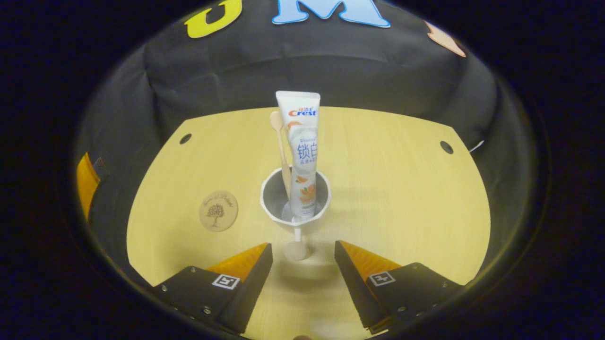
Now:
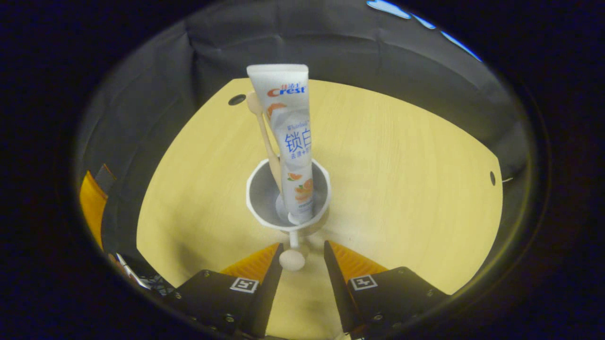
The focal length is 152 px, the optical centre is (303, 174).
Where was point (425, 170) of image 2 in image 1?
[376, 147]
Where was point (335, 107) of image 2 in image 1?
hidden
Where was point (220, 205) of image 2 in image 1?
[181, 217]
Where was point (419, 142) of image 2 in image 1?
[363, 125]
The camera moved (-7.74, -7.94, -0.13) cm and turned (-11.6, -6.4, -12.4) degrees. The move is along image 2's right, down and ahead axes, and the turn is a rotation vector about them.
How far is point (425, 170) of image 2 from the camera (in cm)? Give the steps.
Match in image 1: (376, 147)
Lens distortion: too large to triangulate
Depth by eye ≈ 28.3 cm
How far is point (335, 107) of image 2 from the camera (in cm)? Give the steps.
Match in image 1: hidden, so can't triangulate
Depth by eye ≈ 38.7 cm
